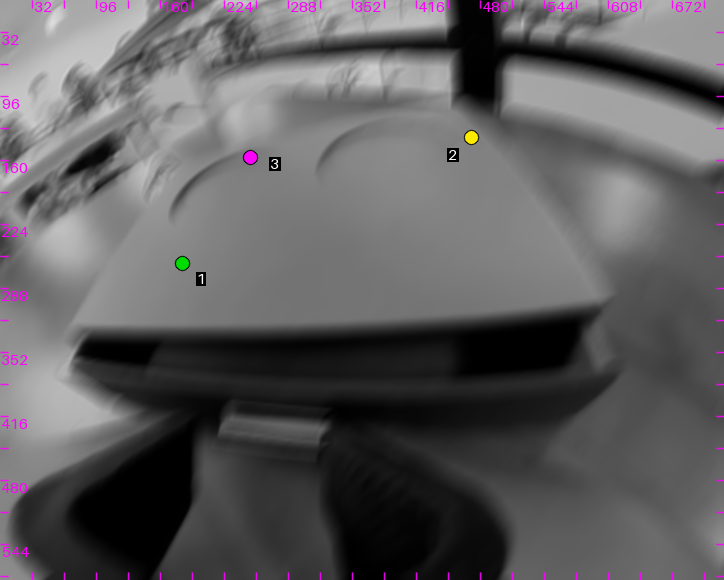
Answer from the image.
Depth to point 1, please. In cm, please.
approximately 14.0 centimeters
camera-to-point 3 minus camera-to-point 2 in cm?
approximately 3.0 centimeters
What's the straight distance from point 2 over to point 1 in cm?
approximately 18.2 centimeters
